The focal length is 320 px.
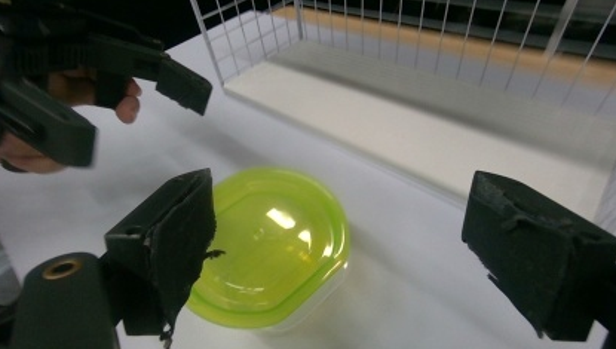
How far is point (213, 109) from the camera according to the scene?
0.401 m

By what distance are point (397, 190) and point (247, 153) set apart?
0.155 meters

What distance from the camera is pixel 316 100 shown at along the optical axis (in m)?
0.363

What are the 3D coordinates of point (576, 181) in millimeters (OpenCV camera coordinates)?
(204, 6, 243)

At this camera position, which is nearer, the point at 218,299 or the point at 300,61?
the point at 218,299

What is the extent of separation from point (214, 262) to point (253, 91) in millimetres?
261

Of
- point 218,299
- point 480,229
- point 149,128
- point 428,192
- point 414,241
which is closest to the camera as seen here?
point 480,229

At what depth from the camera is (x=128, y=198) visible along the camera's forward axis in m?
0.309

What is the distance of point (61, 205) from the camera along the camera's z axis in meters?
0.313

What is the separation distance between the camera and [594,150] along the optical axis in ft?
0.863

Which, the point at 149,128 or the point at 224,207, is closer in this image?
the point at 224,207

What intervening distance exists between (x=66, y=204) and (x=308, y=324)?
268 mm

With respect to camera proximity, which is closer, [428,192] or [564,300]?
[564,300]

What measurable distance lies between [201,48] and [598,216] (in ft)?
1.803

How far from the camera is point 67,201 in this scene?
0.316 m

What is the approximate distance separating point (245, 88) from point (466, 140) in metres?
0.259

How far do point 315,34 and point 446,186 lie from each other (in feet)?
1.084

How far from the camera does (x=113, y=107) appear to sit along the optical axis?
240 millimetres

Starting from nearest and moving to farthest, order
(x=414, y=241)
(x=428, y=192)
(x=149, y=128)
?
(x=414, y=241) < (x=428, y=192) < (x=149, y=128)

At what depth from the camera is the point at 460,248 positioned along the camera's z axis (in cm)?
23.2

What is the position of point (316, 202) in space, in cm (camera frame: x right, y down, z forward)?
(0.6, 1.7, 20.0)

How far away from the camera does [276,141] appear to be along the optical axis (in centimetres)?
34.2

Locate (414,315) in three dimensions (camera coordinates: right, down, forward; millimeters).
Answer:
(68, 89, 204)
